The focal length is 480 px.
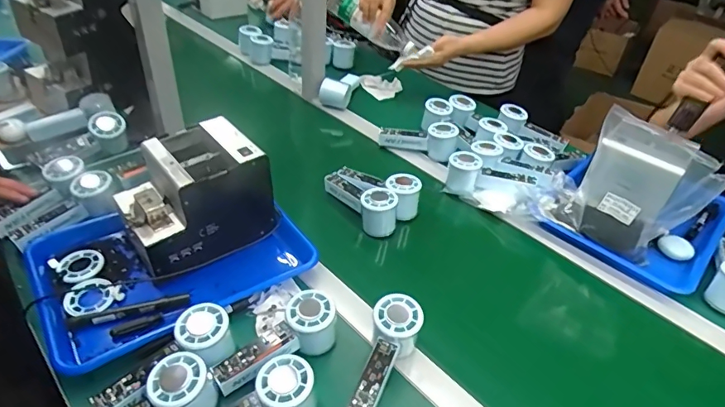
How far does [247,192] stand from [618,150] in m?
0.540

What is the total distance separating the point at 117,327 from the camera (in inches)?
22.54

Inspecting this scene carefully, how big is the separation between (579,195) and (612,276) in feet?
0.448

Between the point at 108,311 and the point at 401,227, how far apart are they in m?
0.450

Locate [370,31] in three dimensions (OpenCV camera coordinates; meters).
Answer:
(0.018, -0.406, 1.120)

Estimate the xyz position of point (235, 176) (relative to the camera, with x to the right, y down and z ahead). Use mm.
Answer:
(-165, -35, 620)

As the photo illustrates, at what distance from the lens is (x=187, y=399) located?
0.463 m

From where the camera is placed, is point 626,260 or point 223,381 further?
point 626,260

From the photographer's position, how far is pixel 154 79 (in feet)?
2.884

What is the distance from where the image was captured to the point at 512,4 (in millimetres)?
1159

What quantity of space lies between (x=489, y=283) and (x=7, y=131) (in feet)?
3.083

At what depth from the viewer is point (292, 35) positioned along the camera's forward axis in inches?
48.76

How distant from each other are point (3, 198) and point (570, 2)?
1.184m

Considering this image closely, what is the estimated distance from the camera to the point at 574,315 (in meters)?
0.812

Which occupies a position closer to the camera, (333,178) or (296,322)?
(296,322)

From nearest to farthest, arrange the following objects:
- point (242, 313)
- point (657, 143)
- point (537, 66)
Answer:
point (242, 313) → point (657, 143) → point (537, 66)

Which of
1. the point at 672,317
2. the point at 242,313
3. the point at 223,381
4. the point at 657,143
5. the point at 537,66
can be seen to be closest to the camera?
the point at 223,381

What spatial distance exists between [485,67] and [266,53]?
1.881 ft

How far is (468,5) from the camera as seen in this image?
3.842 ft

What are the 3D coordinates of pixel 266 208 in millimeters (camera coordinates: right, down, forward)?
(-138, 6, 680)

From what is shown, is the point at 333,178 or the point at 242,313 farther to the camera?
the point at 333,178

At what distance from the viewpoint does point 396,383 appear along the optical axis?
551 millimetres

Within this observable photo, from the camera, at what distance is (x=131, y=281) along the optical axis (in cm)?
62.8
